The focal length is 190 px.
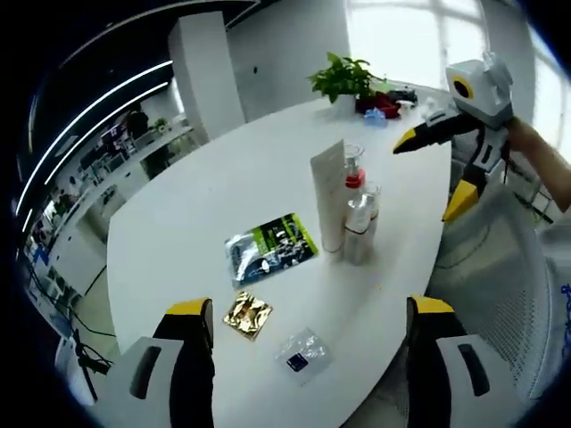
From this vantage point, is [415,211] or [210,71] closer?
[415,211]

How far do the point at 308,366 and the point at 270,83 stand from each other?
3.16 metres

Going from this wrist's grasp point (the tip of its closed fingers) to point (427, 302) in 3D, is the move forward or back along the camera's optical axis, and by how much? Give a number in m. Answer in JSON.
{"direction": "back", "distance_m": 0.042}

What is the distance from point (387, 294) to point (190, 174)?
785mm

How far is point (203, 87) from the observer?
5.877 feet

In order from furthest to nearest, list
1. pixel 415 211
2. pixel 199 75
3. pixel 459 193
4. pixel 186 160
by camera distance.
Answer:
pixel 199 75, pixel 186 160, pixel 415 211, pixel 459 193

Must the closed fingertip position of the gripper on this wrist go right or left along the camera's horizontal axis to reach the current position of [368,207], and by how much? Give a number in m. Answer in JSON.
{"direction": "right", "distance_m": 0.081}

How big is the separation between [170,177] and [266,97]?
2.56 metres

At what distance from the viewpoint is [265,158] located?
626mm

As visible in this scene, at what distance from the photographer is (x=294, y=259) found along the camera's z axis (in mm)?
316

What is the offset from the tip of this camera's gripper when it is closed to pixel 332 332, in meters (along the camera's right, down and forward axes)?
(0.041, 0.102, 0.098)

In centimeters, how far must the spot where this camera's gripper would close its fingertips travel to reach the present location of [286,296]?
16.2

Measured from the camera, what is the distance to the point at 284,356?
0.20 metres

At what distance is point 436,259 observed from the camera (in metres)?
0.28

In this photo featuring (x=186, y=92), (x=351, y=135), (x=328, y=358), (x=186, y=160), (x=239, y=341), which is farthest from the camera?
(x=186, y=92)

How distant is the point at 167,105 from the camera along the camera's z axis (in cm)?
315.2

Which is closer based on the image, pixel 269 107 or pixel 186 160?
pixel 186 160

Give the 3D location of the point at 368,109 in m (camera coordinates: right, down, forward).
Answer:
(0.364, -0.618, 0.884)

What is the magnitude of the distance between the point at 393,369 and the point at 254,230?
0.35 m

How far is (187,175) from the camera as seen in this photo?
66.5 centimetres

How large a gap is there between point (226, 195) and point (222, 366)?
419 millimetres

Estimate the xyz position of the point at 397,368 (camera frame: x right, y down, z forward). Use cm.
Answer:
(12.2, 19.4, 16.6)

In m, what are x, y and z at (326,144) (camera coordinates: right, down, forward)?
(0.080, -0.272, 0.640)

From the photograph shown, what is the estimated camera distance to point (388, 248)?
0.30 metres

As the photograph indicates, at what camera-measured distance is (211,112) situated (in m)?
2.10

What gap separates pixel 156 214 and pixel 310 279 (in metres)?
0.56

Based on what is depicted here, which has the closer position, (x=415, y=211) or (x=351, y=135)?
(x=415, y=211)
